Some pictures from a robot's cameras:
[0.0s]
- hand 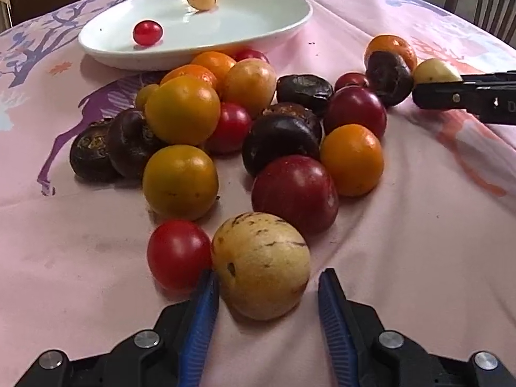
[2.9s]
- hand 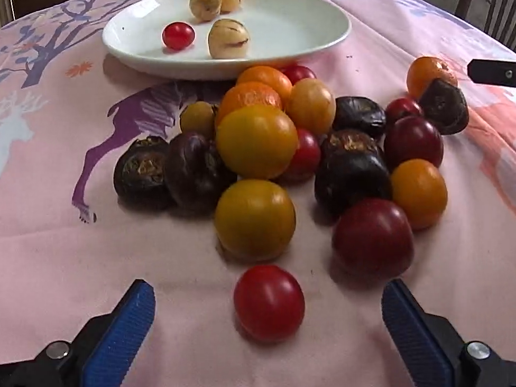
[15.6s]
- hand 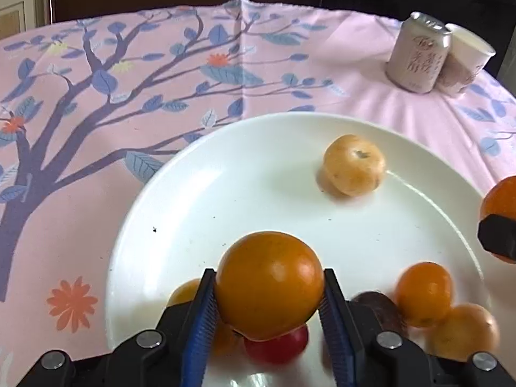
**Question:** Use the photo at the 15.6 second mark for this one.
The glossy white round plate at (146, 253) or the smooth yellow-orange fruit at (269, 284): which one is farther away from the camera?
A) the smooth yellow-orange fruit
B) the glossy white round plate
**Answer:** B

